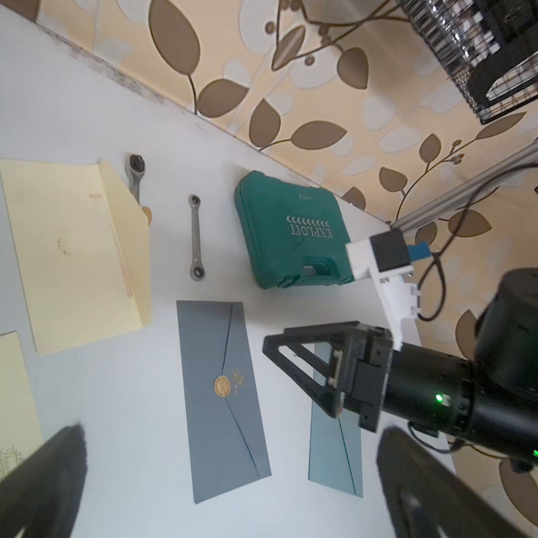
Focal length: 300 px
Does aligning the hand with the wrench near column 199, row 273 involve moving right? True or false?
false
The round gold seal near column 223, row 384: nearer than 16cm to the end effector's fingertips? True or false?
false
How much farther forward along the approach axis is the wrench near column 199, row 273 than the fingertips? Measure in cm.
That'd be 33.6cm.
